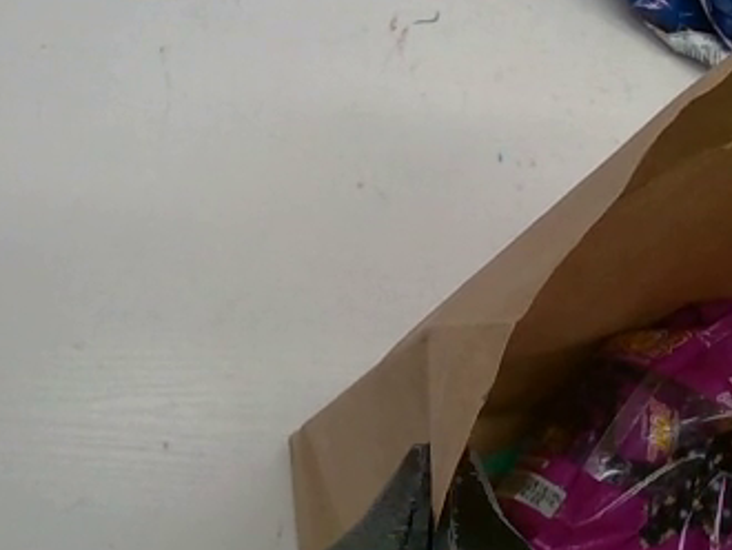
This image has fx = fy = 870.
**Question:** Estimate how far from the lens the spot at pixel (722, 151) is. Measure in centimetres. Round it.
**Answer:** About 21 cm.

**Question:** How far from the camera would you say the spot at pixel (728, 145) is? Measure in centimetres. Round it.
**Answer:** The depth is 20 cm.

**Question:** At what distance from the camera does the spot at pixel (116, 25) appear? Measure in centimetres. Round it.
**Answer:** That's 47 cm.

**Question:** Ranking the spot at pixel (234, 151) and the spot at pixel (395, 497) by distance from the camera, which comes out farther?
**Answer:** The more distant is the spot at pixel (234, 151).

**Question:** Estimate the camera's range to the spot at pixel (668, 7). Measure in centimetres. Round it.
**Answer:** Approximately 48 cm.

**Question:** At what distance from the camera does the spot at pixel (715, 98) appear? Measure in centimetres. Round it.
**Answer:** I'd estimate 16 cm.

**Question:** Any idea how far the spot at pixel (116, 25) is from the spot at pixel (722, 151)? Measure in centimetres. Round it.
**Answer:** They're about 36 cm apart.

